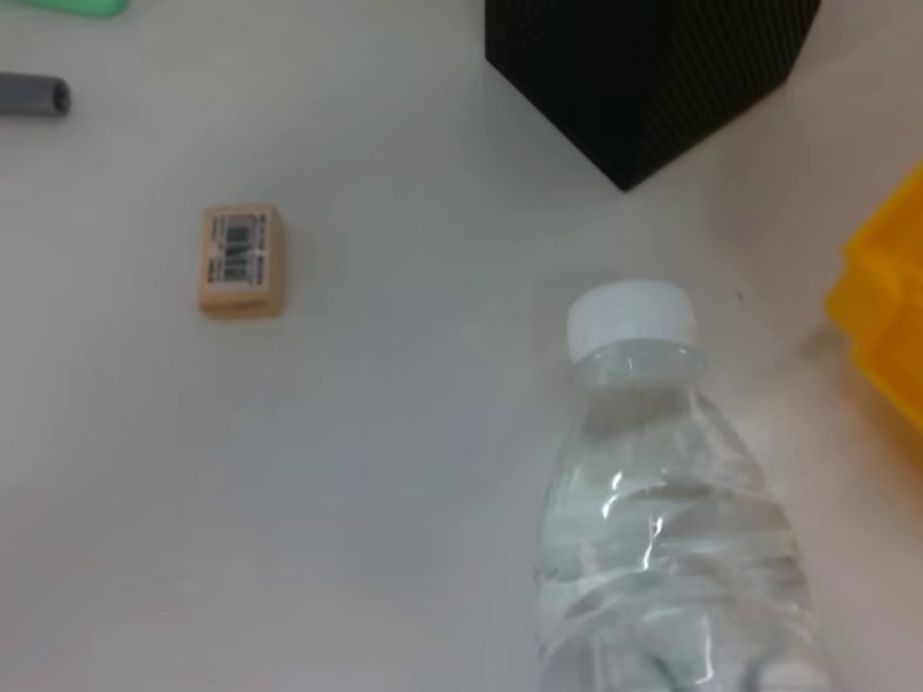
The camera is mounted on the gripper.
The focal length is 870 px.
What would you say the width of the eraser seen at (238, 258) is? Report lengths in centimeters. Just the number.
2.3
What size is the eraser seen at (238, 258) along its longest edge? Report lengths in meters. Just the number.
0.033
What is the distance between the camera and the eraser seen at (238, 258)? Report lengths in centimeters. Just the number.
25.0
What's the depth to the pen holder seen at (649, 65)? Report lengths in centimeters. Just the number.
22.6
